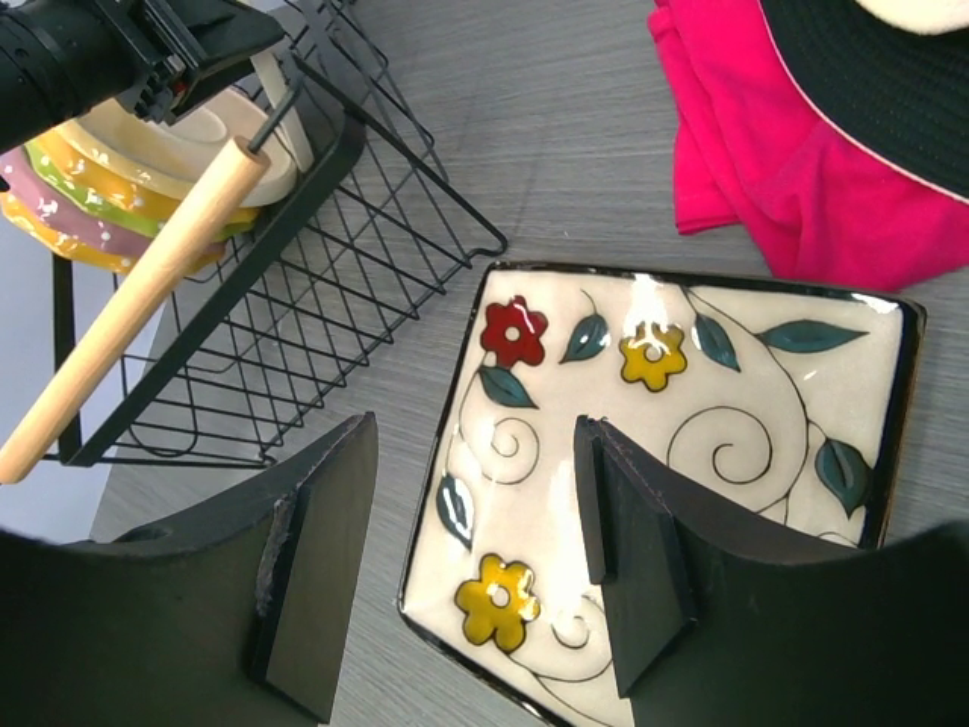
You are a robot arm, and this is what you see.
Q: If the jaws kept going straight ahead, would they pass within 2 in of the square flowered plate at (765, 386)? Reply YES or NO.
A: NO
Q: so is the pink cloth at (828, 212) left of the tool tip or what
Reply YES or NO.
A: NO
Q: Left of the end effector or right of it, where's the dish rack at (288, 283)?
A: left
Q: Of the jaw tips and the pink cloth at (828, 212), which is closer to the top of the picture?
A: the pink cloth at (828, 212)
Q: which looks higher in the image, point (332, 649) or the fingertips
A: the fingertips
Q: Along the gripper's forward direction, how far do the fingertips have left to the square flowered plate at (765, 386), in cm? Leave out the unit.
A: 7
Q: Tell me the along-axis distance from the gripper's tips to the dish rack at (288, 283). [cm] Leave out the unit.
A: 32
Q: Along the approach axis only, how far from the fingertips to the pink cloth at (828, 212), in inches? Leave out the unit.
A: 5
